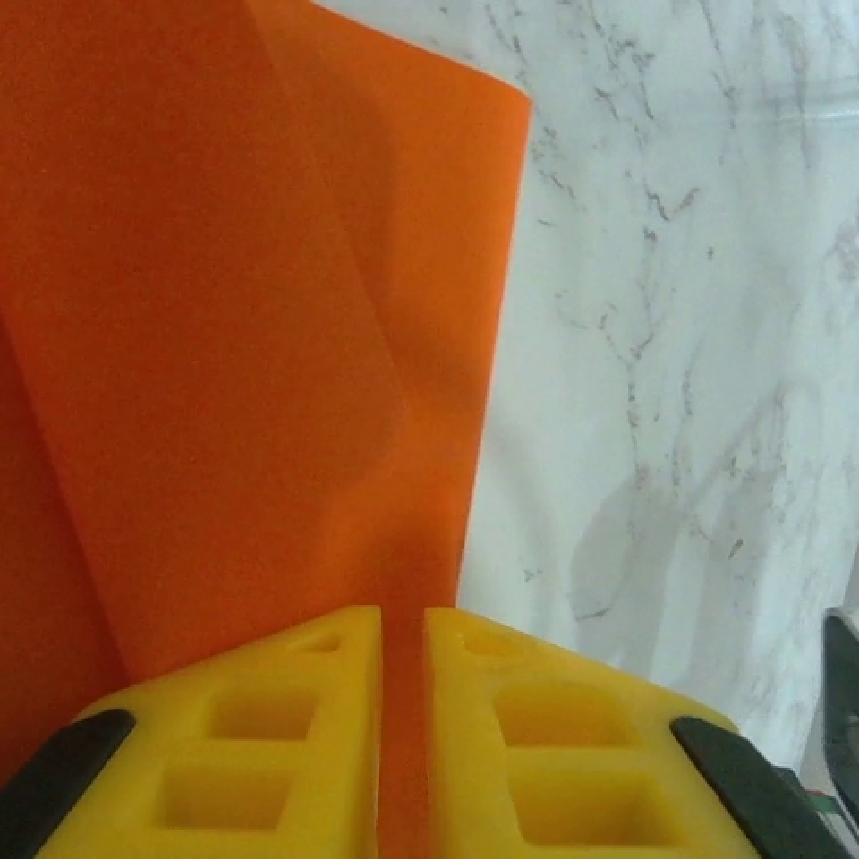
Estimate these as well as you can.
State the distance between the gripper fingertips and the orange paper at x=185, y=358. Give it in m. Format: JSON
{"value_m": 0.05}
